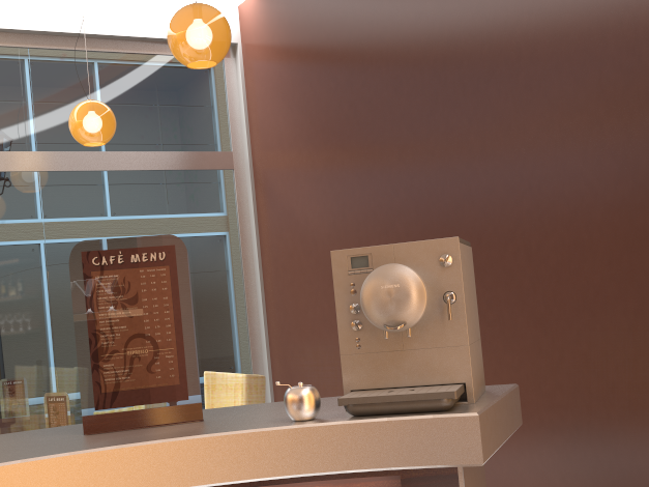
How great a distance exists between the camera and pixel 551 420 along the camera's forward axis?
14.1 feet

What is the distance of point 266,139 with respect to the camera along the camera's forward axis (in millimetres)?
7113

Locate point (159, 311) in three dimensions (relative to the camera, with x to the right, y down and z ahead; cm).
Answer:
(-36, 15, 199)

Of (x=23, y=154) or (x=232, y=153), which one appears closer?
(x=23, y=154)

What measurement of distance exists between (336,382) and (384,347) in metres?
4.51

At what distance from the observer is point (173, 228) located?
704 cm

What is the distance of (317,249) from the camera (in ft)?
21.4

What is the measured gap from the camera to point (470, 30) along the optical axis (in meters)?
4.78

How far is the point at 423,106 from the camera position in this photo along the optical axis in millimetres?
5250

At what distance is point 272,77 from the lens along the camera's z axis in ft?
22.9

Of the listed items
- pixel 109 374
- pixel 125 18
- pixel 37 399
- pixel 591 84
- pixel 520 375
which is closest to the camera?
pixel 109 374

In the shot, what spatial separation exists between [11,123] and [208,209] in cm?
160

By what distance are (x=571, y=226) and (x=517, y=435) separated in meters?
1.17

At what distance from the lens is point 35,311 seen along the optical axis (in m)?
6.45

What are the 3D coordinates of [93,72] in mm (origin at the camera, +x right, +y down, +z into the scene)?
(-1724, -1277, 6863)

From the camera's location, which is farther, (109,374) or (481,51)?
(481,51)

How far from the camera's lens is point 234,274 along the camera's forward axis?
7.26 meters

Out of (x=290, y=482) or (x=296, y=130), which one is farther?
(x=296, y=130)

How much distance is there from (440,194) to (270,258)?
2306mm

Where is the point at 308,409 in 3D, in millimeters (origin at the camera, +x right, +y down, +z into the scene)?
(-31, 329, 1804)

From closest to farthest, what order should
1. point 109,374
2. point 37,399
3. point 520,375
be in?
point 109,374 → point 520,375 → point 37,399

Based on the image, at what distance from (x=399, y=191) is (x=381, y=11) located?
1.09 metres

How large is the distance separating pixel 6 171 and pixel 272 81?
2.06 metres
